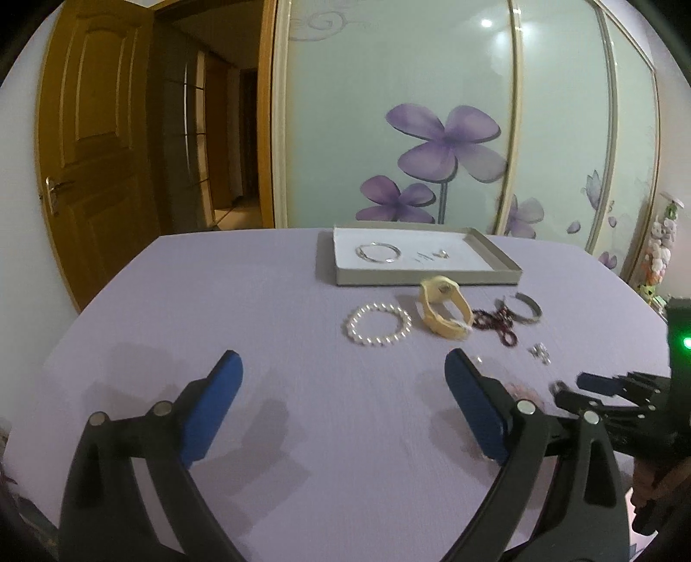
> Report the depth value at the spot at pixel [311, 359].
Roughly 9.6 inches.
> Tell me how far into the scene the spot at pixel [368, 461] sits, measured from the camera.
It's roughly 6.3 inches from the lens.
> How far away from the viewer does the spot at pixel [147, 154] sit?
Somewhere near 46.7 inches.
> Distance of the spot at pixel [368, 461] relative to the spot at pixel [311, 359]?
Somewhere around 4.4 inches.
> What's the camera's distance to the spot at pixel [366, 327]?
I'd estimate 11.2 inches.
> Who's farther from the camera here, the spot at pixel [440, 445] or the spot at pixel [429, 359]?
I'd go with the spot at pixel [429, 359].
